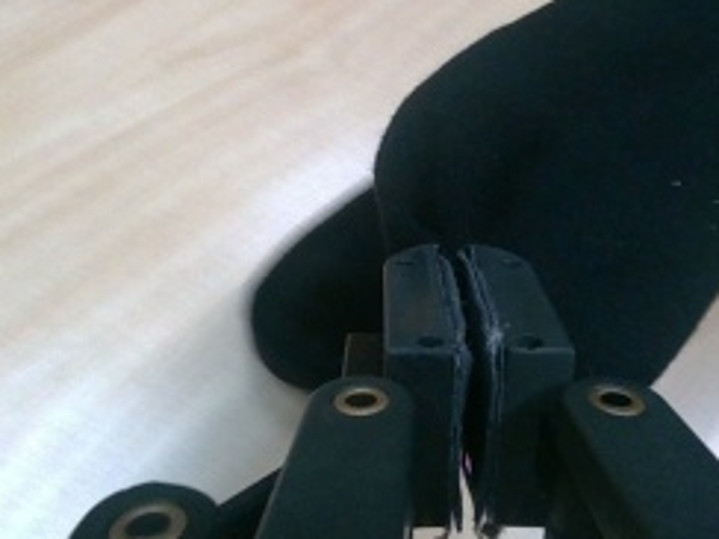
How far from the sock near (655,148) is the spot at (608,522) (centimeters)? Around 8.7 centimeters.
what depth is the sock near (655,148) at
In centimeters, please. 12.3 centimeters from the camera.
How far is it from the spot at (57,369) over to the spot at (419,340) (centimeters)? About 16.0 centimeters, straight-line.
